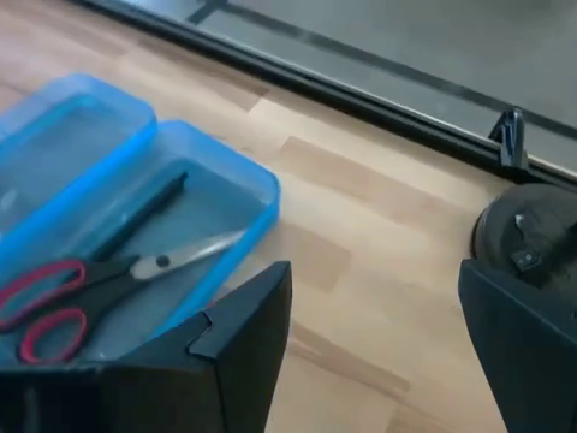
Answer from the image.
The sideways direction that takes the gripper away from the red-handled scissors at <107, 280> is right.
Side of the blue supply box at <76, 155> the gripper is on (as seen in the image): right
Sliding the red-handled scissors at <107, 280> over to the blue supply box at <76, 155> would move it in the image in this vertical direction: up.
